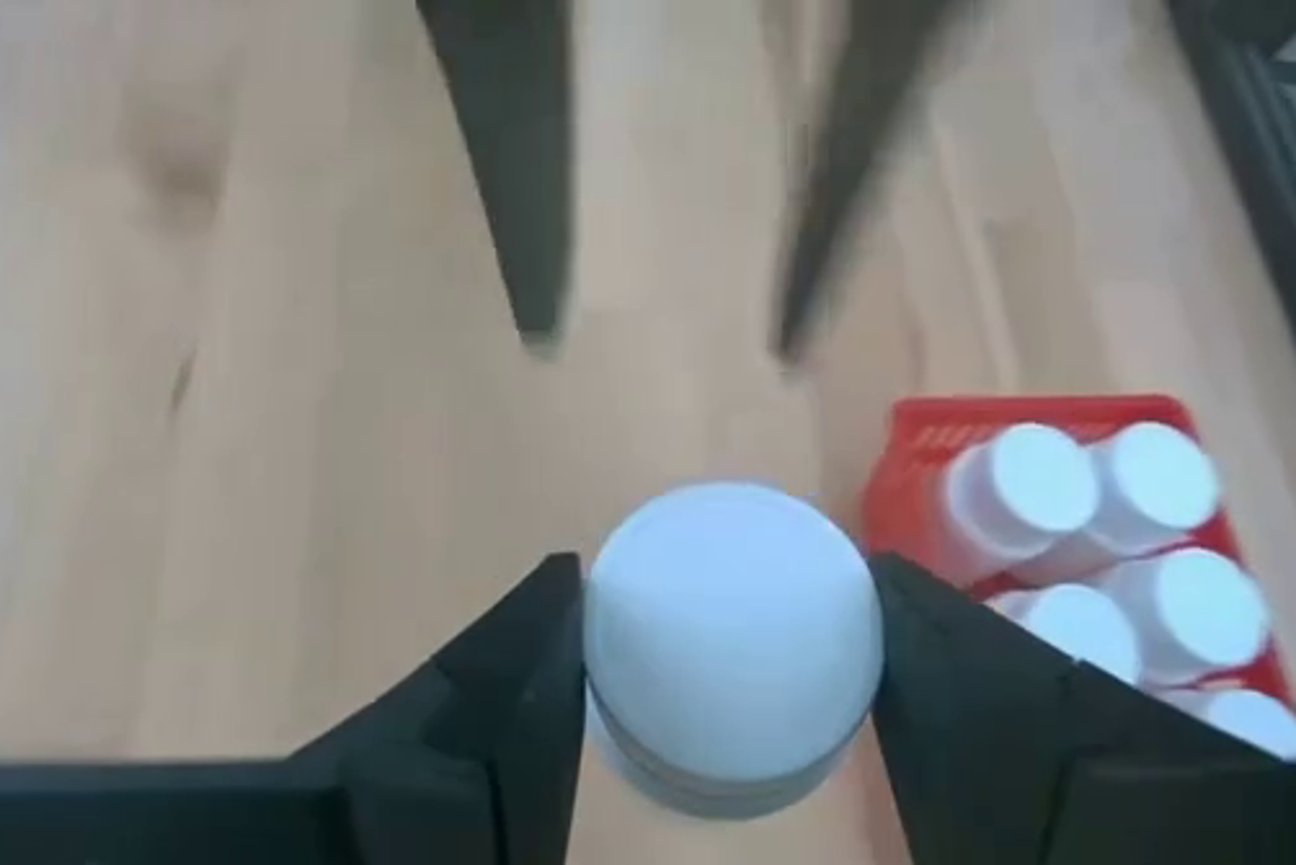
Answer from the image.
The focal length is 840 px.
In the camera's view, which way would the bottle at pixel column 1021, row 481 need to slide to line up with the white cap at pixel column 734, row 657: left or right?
left

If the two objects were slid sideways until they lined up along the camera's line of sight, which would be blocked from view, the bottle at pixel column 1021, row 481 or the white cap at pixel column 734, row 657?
the bottle

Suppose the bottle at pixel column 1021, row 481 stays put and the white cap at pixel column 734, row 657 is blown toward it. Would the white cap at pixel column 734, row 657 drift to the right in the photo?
yes

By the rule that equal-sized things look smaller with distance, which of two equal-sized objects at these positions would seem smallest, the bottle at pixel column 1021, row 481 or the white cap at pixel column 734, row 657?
the bottle

